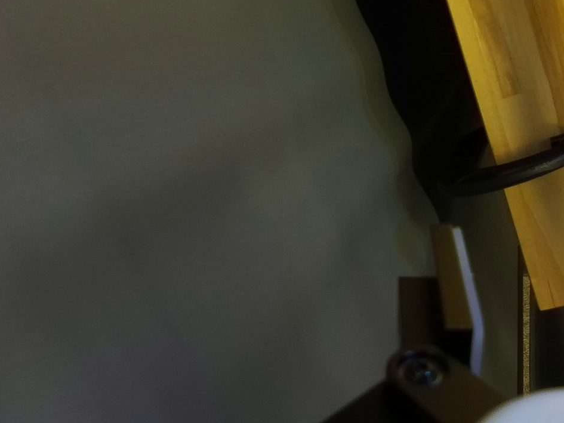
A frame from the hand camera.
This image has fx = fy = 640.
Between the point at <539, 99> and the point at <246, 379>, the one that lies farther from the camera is the point at <539, 99>.
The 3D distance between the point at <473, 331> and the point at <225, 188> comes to 0.248 m.
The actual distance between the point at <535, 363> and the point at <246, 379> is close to 0.280 m.
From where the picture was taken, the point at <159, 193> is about 0.310 m away.
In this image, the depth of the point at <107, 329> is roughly 0.272 m.
